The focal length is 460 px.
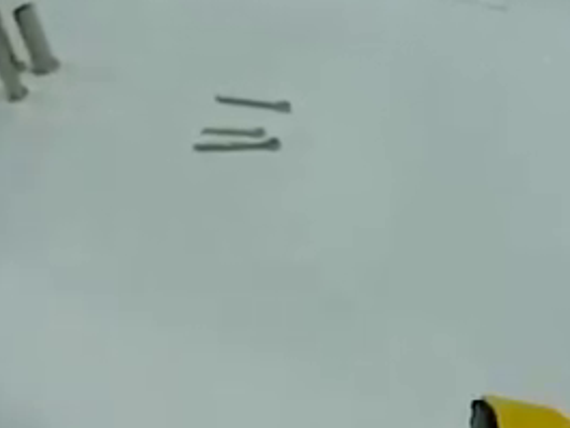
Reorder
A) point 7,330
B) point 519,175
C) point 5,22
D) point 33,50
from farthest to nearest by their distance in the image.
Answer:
1. point 5,22
2. point 33,50
3. point 519,175
4. point 7,330

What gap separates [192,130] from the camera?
0.951 feet

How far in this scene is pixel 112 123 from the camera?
0.976 ft

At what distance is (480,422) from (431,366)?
0.387ft

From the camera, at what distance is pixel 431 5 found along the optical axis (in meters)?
0.409

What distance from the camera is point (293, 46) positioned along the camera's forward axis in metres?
0.356

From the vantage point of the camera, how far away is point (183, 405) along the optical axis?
178 millimetres

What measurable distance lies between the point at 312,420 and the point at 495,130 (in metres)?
0.224

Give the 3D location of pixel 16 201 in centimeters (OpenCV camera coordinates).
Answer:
(-16.8, -0.8, 25.2)

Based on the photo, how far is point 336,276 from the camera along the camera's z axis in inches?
8.64

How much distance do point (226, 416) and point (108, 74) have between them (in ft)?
0.936

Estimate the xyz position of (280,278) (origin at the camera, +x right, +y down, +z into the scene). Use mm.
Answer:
(-2, 31, 219)

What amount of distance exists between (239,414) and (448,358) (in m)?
0.095

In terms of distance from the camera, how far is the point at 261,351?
19.5cm

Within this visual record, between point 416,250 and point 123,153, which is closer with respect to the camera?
point 416,250

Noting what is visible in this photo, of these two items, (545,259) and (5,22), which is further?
(5,22)

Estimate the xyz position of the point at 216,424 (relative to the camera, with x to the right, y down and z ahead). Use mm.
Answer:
(-26, 87, 173)

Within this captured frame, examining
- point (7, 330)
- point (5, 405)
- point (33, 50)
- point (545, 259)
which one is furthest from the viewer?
point (33, 50)

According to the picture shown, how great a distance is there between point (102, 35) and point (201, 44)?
0.358 feet

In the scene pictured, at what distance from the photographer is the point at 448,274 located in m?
0.219

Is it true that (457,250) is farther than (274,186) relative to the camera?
No

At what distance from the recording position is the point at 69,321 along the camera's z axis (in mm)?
202

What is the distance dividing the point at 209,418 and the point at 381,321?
8.7 centimetres
